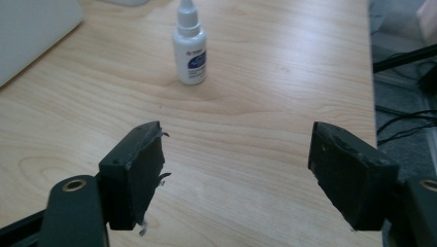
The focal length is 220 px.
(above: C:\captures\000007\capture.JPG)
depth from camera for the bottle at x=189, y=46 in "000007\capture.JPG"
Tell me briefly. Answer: Roughly 19.3 cm.
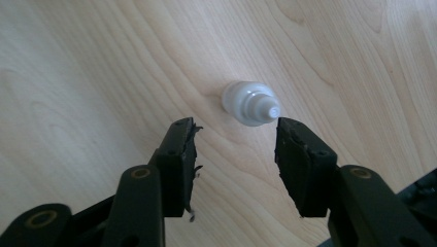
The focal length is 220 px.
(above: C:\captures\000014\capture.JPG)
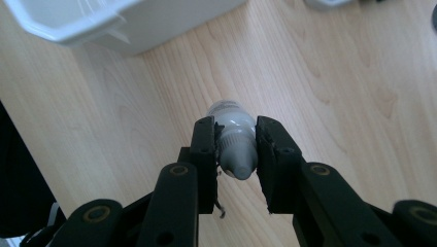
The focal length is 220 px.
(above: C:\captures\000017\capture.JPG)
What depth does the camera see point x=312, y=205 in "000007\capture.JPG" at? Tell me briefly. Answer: Estimated at 16.4 cm.
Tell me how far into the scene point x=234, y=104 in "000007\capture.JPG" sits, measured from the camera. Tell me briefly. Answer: Depth: 21.7 cm.
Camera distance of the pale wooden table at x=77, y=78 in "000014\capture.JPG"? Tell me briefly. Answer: I'd say 17.5 cm.
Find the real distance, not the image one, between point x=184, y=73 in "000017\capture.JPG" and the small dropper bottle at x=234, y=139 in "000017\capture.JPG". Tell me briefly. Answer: My estimate is 17.5 cm.
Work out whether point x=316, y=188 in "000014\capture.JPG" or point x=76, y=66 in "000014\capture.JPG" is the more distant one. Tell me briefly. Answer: My answer is point x=76, y=66 in "000014\capture.JPG".
